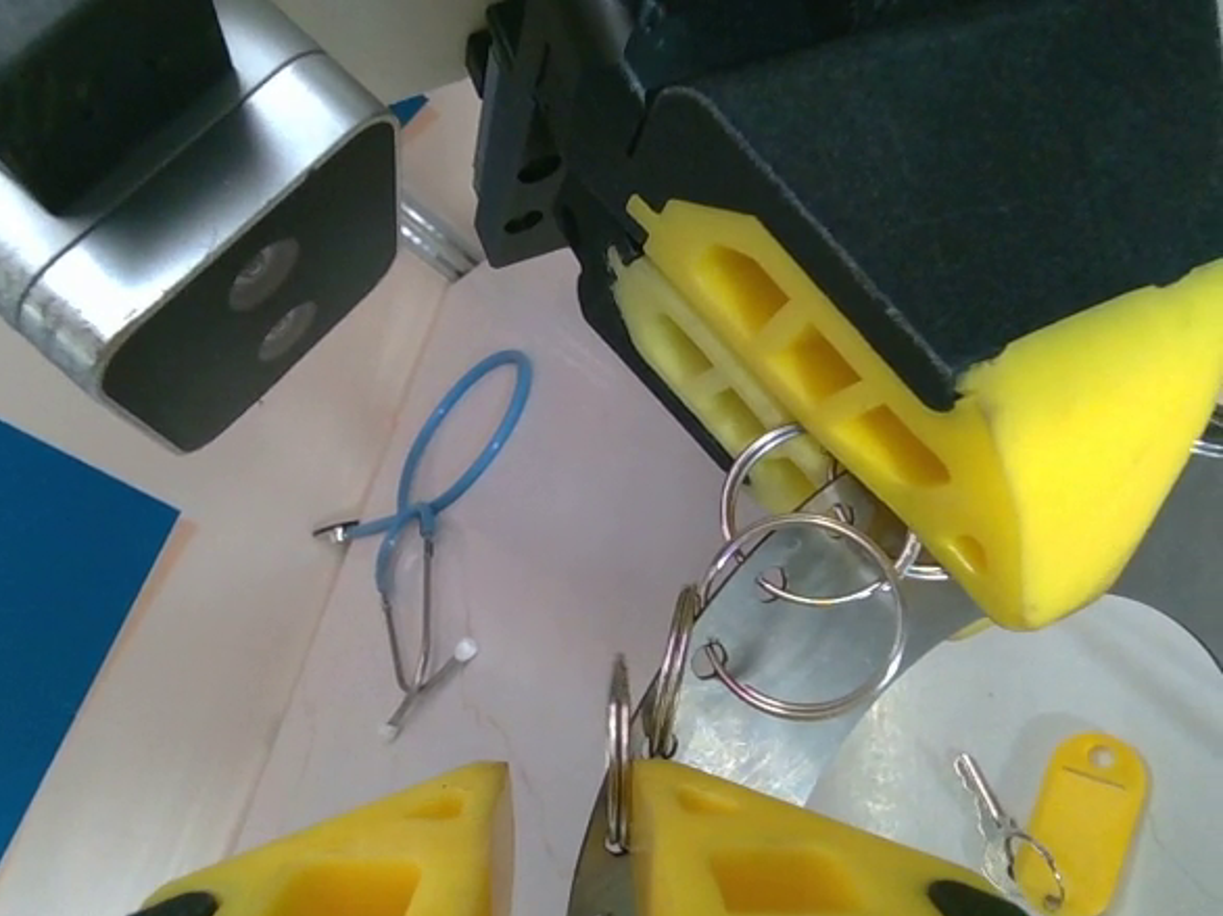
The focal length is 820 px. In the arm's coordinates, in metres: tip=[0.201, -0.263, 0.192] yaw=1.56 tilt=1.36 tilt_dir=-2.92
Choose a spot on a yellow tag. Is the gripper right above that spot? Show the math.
Yellow tag: at (1094, 783)
Where the gripper would land: below the image
Gap right in the image ≈ 0.014 m
Gap up in the image ≈ 0.059 m
Image right, in the arm's axes = (cos(yaw), sin(yaw)) = (cos(1.56), sin(1.56)) = (0.011, 1.000)
Image up, in the arm's axes = (-sin(yaw), cos(yaw)) = (-1.000, 0.011)
Move = gap right × image right + gap up × image up = 0.014 × (0.011, 1.000) + 0.059 × (-1.000, 0.011) = (-0.059, 0.015) m
Goal = tip + move = (0.201, -0.263) + (-0.059, 0.015) = (0.142, -0.248) m
Distance to move = √((-0.059)² + 0.015²) = 0.061 m
Lined up (within 0.02 m)? 0.061 ≥ 0.02, so no
